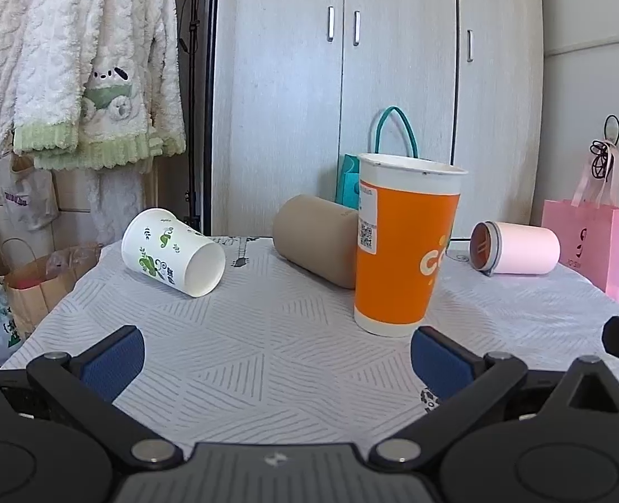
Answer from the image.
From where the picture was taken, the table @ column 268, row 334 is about 32 centimetres away.
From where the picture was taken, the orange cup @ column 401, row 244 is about 30 centimetres away.
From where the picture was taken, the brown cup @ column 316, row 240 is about 40 centimetres away.
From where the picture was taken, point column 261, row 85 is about 102 centimetres away.
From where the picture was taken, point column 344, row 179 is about 95 centimetres away.
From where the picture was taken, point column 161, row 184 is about 123 centimetres away.
